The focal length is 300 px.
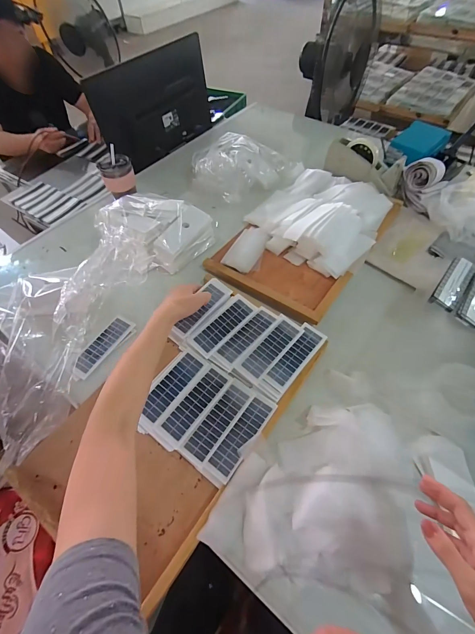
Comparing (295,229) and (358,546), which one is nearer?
(358,546)

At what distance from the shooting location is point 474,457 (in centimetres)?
44.8

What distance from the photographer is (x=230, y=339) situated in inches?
22.16

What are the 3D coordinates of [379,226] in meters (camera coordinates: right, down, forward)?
(0.347, -0.220, 0.737)

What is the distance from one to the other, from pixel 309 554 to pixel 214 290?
17.85 inches

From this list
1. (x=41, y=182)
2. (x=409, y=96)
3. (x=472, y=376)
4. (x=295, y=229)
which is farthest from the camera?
(x=409, y=96)

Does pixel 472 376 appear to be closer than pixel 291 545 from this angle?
No

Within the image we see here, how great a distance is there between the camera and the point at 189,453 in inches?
18.38

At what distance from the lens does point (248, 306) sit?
23.71 inches

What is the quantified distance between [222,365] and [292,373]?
0.12 metres

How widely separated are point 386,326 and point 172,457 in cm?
46.3

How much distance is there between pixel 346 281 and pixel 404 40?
4.884ft

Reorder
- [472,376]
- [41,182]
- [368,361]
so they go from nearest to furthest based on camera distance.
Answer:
[472,376], [368,361], [41,182]

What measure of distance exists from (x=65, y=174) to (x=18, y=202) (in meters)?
0.21

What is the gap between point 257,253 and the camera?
0.73 metres

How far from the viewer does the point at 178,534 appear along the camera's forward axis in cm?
43.2

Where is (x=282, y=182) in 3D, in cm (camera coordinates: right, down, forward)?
(13.2, -39.6, 88.7)

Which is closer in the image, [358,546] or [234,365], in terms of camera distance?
[358,546]

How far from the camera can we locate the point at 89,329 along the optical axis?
599 mm

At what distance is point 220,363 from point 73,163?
116.4 cm

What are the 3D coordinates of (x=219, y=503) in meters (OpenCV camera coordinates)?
(-0.026, 0.267, 0.432)

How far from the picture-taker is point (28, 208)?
39.80 inches

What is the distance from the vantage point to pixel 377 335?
597 millimetres
